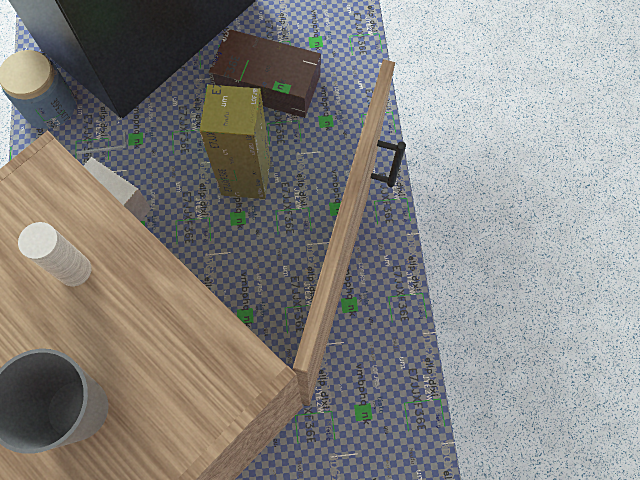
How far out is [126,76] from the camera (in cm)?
101.0

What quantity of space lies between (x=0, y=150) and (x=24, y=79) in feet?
3.14

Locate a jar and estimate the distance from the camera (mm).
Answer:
(37,89), 975 mm

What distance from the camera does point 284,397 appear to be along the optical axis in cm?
64.3

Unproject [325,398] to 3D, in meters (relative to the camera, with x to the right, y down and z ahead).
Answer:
(0.008, 0.229, 0.931)

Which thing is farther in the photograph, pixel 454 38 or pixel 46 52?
pixel 454 38

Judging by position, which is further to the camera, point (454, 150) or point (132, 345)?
point (454, 150)

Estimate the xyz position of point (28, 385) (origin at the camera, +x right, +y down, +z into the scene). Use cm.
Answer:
(-24.0, 12.0, 53.0)

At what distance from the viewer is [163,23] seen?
3.264 ft

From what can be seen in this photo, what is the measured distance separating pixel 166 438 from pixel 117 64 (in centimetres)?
62.4

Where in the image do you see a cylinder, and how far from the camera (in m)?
[54, 254], 0.535 m

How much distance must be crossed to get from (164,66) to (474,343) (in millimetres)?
1038

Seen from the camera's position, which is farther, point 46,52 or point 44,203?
point 46,52

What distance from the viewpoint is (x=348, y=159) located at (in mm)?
1056

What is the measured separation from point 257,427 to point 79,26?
1.902ft

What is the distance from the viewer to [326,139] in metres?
1.07

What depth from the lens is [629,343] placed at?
1.66m

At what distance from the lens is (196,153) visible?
105.7cm

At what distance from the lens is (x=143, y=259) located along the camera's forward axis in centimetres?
61.7
